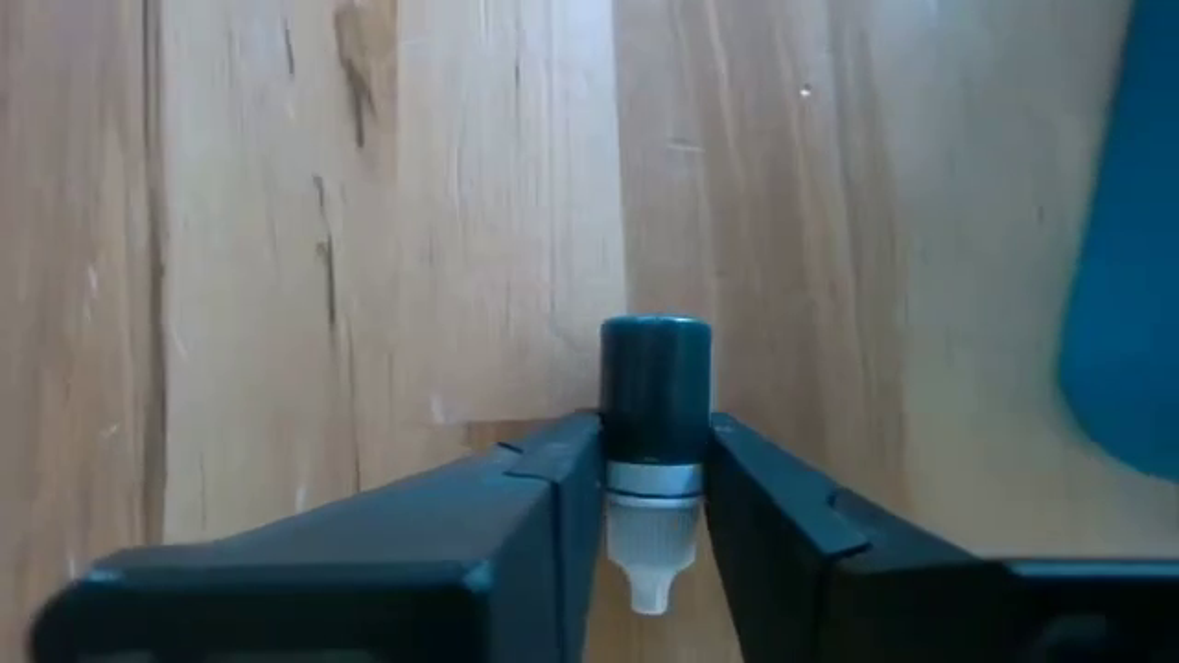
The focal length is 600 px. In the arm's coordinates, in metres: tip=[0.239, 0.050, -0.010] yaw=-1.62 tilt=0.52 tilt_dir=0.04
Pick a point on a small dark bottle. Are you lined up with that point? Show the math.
Small dark bottle: at (656, 385)
Going straight down, the gripper lands at: (659, 435)
Offset right in the picture ≈ -0.001 m
Offset up in the picture ≈ 0.008 m
Picture right, in the arm's axes = (cos(yaw), sin(yaw)) = (cos(-1.62), sin(-1.62)) = (-0.049, -0.999)
Picture up, in the arm's axes = (-sin(yaw), cos(yaw)) = (0.999, -0.049)
Move = offset right × picture right + offset up × picture up = -0.001 × (-0.049, -0.999) + 0.008 × (0.999, -0.049) = (0.008, 0.001) m
Goal = tip + move = (0.239, 0.050) + (0.008, 0.001) = (0.247, 0.051) m
Distance to move = √(0.008² + 0.001²) = 0.008 m
Lined up (within 0.02 m)? 0.008 < 0.02, so yes
